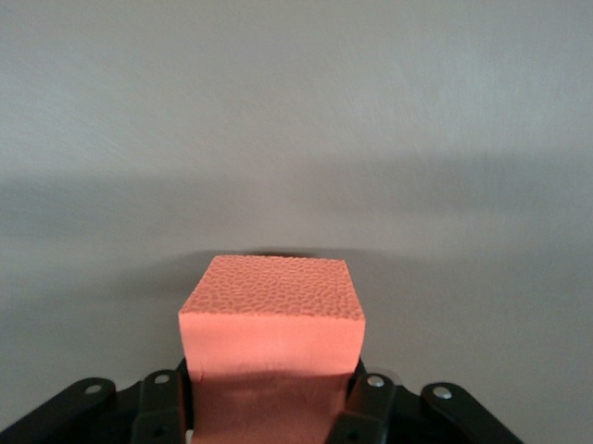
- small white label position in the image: not in frame
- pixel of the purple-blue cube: purple-blue cube not visible
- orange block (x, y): 271,326
